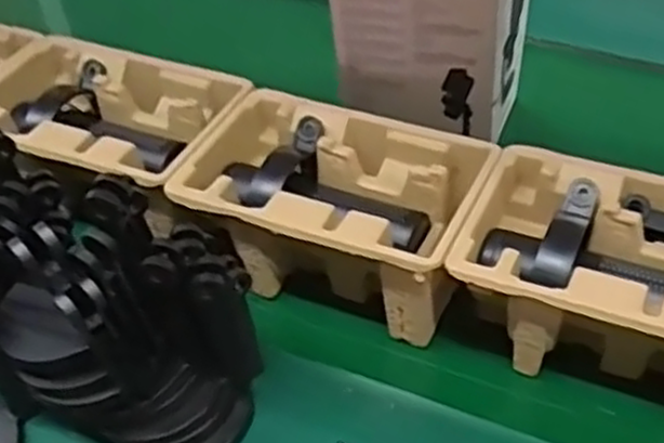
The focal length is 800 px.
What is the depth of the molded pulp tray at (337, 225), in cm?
65.0
